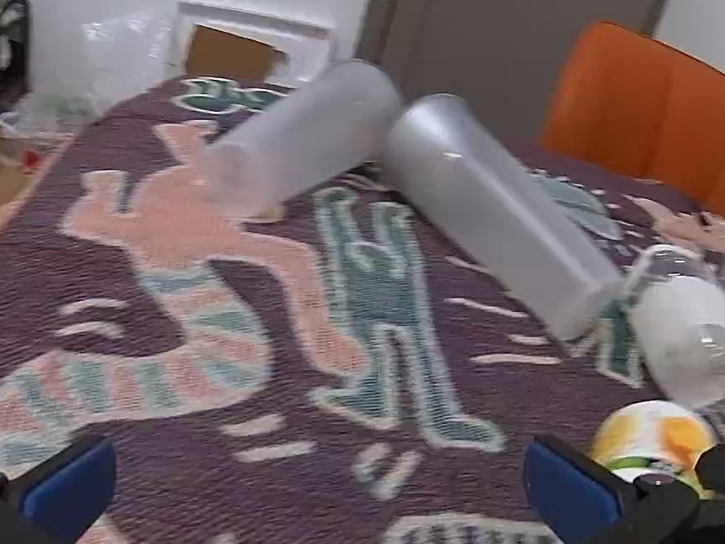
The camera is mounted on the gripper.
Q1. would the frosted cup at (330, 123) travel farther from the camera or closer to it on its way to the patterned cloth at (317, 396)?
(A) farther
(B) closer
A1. B

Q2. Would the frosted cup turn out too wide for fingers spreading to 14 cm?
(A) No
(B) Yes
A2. A

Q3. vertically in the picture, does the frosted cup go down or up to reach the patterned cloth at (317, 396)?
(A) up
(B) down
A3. B

